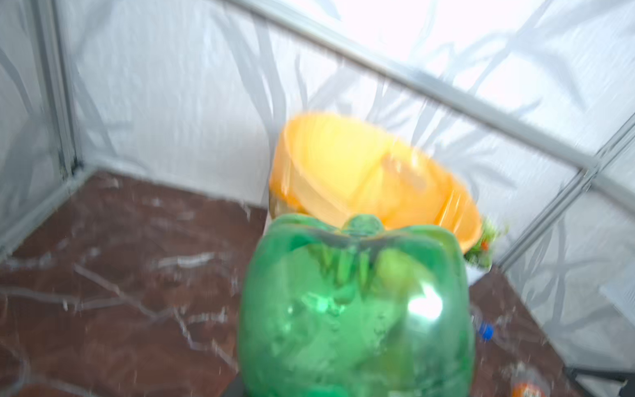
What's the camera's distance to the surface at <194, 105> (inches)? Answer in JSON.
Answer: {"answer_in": 23.2}
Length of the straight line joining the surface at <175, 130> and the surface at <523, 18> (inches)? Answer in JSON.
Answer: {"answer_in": 28.8}
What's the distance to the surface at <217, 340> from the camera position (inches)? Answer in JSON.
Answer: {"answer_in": 16.6}
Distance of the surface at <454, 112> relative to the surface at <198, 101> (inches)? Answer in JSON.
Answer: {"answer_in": 21.7}
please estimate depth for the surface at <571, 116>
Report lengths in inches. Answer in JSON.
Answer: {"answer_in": 24.6}
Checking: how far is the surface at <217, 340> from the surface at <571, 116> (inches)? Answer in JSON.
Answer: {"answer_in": 35.1}
